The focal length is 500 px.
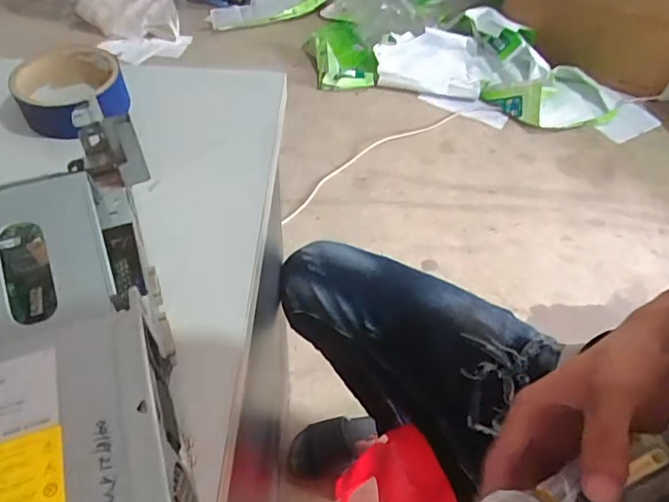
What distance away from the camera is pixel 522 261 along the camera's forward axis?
4.443 feet

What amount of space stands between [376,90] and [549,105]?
0.594 m

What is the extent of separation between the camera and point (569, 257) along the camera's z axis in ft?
4.551

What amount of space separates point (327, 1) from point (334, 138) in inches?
35.82

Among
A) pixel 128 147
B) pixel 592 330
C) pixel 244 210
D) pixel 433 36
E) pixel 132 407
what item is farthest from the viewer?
pixel 433 36

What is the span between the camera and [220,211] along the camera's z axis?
1.479 ft

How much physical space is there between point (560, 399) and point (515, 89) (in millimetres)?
1713

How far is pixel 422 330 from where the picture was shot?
0.549 metres

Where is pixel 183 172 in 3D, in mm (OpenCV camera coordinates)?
(-124, -64, 405)

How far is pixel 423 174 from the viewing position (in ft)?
5.047

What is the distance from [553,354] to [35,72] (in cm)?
55.8

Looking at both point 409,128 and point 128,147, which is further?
point 409,128

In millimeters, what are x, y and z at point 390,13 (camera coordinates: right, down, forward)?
(219, -944, 2025)

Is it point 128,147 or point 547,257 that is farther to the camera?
point 547,257

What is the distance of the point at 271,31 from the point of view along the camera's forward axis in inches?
79.68

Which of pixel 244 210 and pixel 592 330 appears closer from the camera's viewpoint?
pixel 244 210

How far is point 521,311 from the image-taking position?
126.4 centimetres

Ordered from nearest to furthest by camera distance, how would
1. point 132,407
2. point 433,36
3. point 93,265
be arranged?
point 132,407 < point 93,265 < point 433,36

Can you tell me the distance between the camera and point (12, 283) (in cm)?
31.7

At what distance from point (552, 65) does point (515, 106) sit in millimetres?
260

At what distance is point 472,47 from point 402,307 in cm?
165.2

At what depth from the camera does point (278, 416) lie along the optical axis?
0.971m

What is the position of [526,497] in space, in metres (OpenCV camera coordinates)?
(0.102, 0.132, 0.271)
